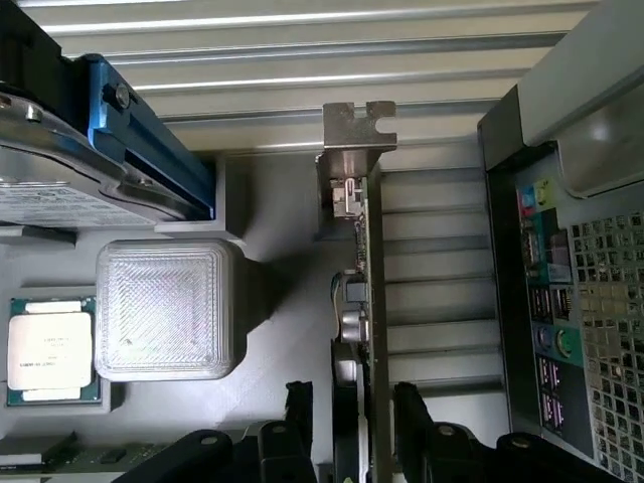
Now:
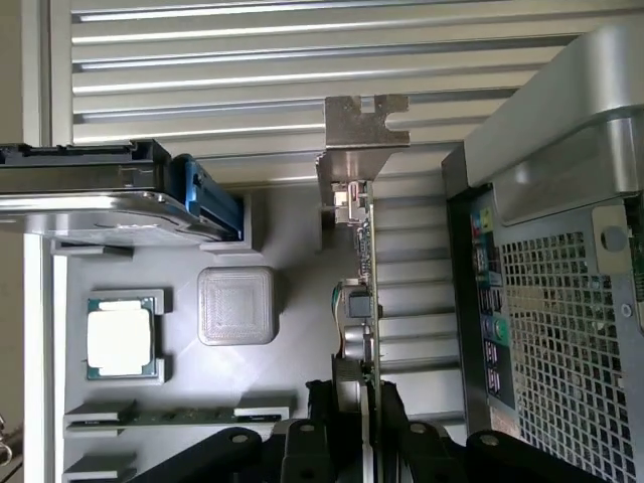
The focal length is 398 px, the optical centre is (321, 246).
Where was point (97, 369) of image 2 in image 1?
[20, 393]
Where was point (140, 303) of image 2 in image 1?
[80, 304]
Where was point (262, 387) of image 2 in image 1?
[243, 416]
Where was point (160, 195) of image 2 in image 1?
[29, 107]
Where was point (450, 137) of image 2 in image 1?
[486, 94]
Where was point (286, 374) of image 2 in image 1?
[274, 397]
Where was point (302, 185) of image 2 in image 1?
[299, 153]
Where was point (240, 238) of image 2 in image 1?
[212, 217]
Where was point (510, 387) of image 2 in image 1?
[583, 424]
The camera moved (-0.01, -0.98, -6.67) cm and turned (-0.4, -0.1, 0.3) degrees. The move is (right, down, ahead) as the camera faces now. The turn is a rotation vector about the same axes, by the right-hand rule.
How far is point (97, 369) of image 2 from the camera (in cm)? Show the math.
In image 1: (20, 393)
Lens distortion: small
With the camera's turn undone = (20, 393) rotated by (0.4, 0.1, -0.3) degrees = (23, 391)
Shift in x = 23 − 97 = -74 px
Pixels from centre = 23 − 321 = -298 px
Depth = (focal length × move right − pixels from centre × move ahead) ÷ shift = (398 × (-0.01) − (-298) × (-6.67)) ÷ (-74) = (-3.98 − 1987.66) ÷ (-74) = -1991.64 ÷ (-74) = 26.9 cm
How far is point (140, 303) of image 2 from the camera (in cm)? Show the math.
In image 1: (80, 304)
Lens distortion: small
With the camera's turn undone = (80, 304) rotated by (0.4, 0.1, -0.3) degrees = (81, 302)
Shift in x = 81 − 140 = -59 px
Pixels from centre = 81 − 321 = -240 px
Depth = (focal length × move right − pixels from centre × move ahead) ÷ shift = (398 × (-0.01) − (-240) × (-6.67)) ÷ (-59) = (-3.98 − 1600.8) ÷ (-59) = -1604.78 ÷ (-59) = 27.2 cm
